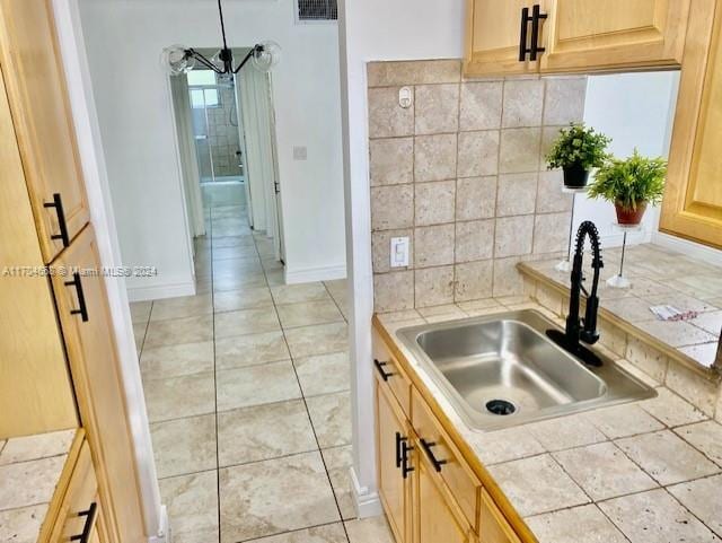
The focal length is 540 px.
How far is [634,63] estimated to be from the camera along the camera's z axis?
1.11 meters

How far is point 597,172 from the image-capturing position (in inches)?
72.3

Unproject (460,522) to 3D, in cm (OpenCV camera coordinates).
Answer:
(25, 63, 135)

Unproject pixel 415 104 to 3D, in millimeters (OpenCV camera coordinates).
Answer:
(188, -575, 1854)

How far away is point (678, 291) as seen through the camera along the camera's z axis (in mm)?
1711

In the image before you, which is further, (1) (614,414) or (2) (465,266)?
(2) (465,266)

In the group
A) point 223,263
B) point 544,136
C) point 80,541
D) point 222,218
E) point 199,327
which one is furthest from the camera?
point 222,218

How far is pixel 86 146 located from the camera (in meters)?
1.69

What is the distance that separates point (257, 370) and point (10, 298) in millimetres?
2408

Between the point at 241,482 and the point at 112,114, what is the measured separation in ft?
11.0

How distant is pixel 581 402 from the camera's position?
1.42m

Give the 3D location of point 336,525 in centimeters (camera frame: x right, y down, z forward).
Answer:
(-10, 108, 229)

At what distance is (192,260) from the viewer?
5047 mm

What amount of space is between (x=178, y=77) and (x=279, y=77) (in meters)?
2.08

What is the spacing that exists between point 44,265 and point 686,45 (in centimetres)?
142

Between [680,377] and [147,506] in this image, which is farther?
[147,506]

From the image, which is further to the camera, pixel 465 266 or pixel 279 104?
pixel 279 104

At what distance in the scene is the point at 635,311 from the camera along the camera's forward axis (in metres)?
1.66

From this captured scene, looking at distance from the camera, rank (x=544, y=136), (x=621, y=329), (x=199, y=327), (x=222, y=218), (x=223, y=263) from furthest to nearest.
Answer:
(x=222, y=218) → (x=223, y=263) → (x=199, y=327) → (x=544, y=136) → (x=621, y=329)

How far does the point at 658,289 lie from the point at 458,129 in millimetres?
856

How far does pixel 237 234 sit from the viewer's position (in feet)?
23.1

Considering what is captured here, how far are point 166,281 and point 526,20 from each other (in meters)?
4.27

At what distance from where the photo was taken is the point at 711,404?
1332mm
